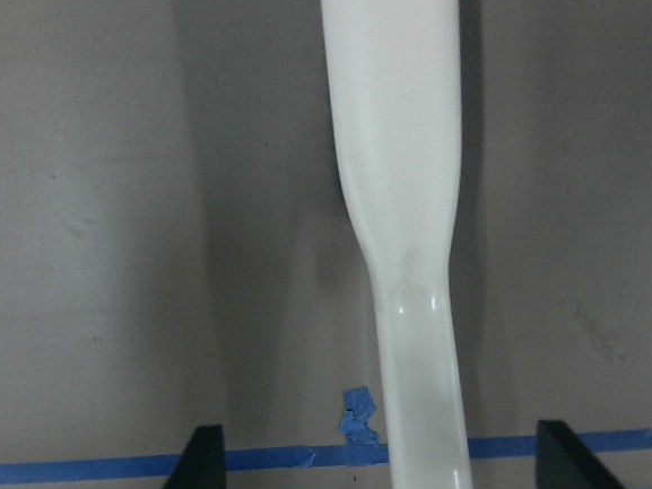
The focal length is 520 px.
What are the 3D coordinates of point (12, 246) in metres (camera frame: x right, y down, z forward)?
(-0.128, 0.001, 0.216)

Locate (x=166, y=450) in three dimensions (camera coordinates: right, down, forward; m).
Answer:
(-0.071, 0.091, 0.233)

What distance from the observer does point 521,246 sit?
0.215m

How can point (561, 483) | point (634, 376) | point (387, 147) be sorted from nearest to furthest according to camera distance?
point (561, 483), point (387, 147), point (634, 376)

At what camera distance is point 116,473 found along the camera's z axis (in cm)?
23.5

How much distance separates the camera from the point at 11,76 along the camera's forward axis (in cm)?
20.4

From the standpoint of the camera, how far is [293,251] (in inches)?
8.50

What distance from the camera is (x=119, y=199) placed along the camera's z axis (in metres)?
0.212

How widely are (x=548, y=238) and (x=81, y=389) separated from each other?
0.683 feet

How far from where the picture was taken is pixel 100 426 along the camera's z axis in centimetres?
23.1

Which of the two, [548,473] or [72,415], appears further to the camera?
[72,415]

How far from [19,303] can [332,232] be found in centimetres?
13.4

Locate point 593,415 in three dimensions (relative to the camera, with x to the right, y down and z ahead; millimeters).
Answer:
(119, 76, 229)

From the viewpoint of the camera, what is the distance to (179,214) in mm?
213

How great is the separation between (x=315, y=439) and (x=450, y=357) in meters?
0.091

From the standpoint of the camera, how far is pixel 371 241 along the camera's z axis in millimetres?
174

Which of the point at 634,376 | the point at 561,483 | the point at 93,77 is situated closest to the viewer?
the point at 561,483

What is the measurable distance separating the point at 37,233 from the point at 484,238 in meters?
0.182

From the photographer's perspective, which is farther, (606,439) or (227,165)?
(606,439)

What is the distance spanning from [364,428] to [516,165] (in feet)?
0.426

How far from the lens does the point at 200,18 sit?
19.9cm

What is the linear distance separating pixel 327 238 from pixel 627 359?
142 mm

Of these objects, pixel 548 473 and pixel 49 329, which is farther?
pixel 49 329
